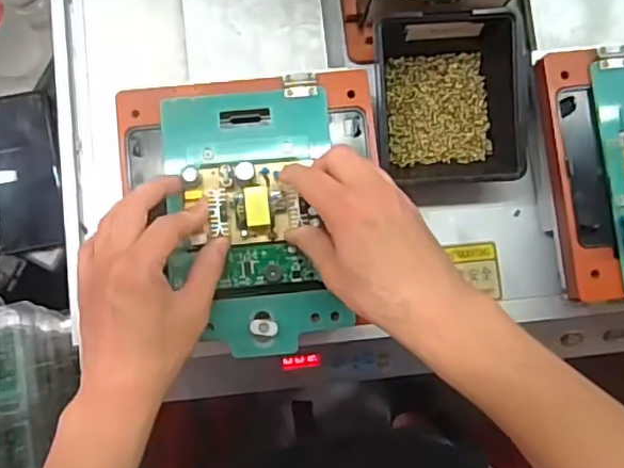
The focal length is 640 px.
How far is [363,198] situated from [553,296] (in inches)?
9.99

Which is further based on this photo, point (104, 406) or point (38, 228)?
point (38, 228)

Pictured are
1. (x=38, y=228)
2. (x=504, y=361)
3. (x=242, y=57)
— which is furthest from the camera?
(x=38, y=228)

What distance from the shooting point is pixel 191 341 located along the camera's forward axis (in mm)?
424

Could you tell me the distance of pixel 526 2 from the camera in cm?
55.8

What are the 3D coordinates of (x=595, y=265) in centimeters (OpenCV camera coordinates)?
(21.9, 2.5, 49.8)

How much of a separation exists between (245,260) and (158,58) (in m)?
0.215

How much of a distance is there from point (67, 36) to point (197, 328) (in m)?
0.308

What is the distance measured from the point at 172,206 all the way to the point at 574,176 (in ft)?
1.043

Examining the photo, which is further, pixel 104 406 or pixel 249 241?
pixel 249 241

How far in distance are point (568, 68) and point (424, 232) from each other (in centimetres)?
21.5

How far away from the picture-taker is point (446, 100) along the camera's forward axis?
55.7 centimetres

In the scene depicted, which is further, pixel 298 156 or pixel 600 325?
pixel 600 325

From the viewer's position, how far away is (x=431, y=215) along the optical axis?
1.836ft

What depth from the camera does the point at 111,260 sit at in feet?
1.324

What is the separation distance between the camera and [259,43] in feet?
1.780

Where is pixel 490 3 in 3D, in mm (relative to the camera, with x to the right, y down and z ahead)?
(145, -188, 519)

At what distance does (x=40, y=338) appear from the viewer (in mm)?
598

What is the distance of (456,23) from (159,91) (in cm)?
24.5

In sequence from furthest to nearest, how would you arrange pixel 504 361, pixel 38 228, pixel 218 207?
pixel 38 228
pixel 218 207
pixel 504 361

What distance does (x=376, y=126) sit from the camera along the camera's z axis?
50.7 centimetres

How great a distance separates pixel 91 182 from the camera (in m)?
0.552

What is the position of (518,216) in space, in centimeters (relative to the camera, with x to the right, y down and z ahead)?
(18.1, -1.5, 56.2)
